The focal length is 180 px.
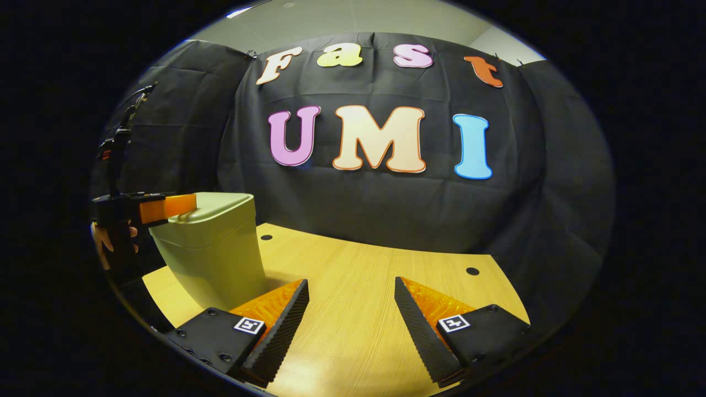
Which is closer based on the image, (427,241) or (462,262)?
(462,262)

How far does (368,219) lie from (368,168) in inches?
9.25

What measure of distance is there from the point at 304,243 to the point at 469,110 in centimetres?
94.0

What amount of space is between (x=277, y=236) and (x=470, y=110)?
3.416 feet

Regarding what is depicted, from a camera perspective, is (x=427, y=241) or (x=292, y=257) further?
(x=427, y=241)

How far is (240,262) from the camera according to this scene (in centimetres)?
28.1

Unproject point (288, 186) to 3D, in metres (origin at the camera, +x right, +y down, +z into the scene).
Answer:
(-0.278, -0.159, 0.797)

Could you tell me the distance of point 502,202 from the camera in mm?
550

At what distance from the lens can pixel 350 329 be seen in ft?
1.037

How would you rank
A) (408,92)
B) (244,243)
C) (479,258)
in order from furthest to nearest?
(479,258)
(408,92)
(244,243)

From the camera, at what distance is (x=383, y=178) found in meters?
0.669

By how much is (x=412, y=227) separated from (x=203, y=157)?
112.7 centimetres

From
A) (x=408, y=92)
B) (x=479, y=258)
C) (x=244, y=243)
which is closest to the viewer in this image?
(x=244, y=243)

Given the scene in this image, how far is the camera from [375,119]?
0.603m

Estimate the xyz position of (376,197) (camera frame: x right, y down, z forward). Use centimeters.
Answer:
(11.0, -8.3, 70.2)

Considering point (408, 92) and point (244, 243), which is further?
point (408, 92)

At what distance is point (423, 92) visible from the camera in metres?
0.519

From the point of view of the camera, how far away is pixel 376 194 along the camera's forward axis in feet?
2.290

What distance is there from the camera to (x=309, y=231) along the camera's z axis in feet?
2.789

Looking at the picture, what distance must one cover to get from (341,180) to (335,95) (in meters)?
0.433

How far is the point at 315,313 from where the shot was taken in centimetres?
35.8

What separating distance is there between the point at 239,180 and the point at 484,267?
1281 mm

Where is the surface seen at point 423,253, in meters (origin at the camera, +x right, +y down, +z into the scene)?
(0.309, 0.173, 0.690)
